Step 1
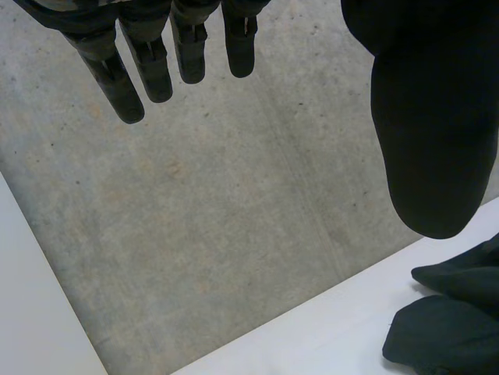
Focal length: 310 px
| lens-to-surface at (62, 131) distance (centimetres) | 64 |
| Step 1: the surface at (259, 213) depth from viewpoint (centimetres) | 70 |
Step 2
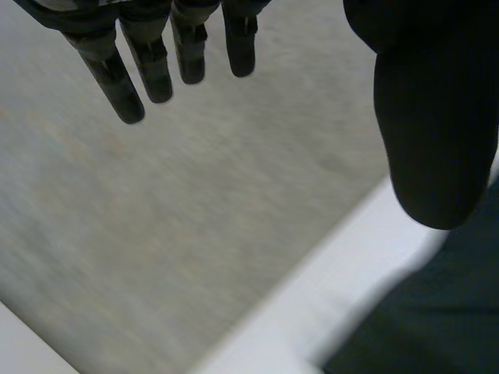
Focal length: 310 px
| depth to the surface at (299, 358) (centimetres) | 43 |
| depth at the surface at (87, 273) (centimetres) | 54 |
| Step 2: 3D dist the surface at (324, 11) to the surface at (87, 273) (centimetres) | 67 |
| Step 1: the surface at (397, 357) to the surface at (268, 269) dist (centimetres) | 33 |
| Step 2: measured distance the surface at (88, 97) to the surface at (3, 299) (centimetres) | 38 |
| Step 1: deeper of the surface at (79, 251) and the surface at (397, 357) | surface at (79, 251) |
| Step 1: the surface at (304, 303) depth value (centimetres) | 72 |
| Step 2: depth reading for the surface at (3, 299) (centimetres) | 53 |
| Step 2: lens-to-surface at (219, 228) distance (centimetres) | 58 |
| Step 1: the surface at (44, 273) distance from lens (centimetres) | 62 |
